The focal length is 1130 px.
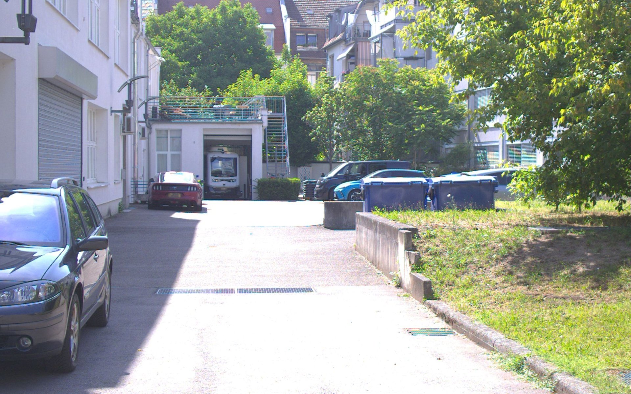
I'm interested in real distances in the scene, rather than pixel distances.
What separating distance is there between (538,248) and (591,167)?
3.79 metres

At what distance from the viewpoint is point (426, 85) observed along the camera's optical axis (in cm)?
6268

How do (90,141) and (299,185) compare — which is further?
(299,185)

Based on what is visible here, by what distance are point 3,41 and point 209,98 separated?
60.1 metres

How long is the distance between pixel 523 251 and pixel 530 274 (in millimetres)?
772

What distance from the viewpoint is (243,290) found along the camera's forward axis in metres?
15.1

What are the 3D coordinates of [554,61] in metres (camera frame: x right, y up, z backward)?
(3.13, 1.70, -14.61)

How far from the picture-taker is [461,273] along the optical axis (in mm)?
13813

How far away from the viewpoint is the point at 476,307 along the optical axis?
39.9ft

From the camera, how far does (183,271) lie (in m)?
17.2

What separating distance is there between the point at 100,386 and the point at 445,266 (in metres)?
7.02

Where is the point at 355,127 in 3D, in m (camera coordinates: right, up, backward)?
(2.32, 3.57, -62.16)

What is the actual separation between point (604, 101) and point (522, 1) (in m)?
2.31

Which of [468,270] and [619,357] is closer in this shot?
[619,357]

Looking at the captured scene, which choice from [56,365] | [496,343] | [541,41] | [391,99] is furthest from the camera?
[391,99]

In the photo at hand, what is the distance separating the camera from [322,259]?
18965mm

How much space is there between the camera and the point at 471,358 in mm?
9738

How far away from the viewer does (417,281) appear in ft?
47.5

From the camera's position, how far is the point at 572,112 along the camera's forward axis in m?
15.7

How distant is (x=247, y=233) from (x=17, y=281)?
18.1 m

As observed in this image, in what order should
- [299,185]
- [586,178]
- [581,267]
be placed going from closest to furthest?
[581,267], [586,178], [299,185]

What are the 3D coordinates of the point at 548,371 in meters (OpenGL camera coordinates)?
(1.75, -1.32, -8.42)
